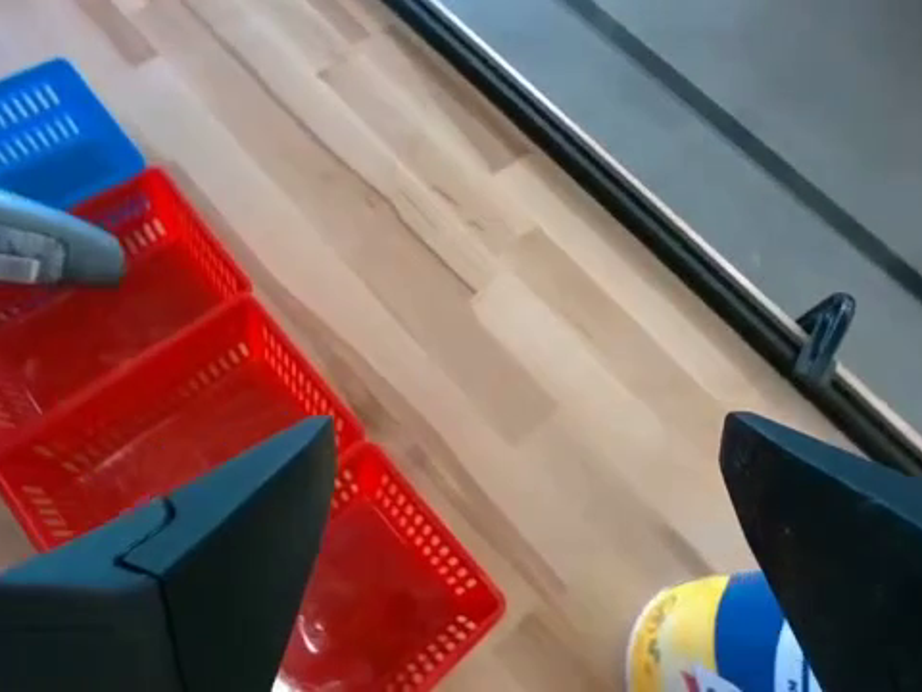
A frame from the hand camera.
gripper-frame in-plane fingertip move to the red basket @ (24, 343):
29.6 cm to the left, 7.8 cm down
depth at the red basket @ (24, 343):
38.4 cm
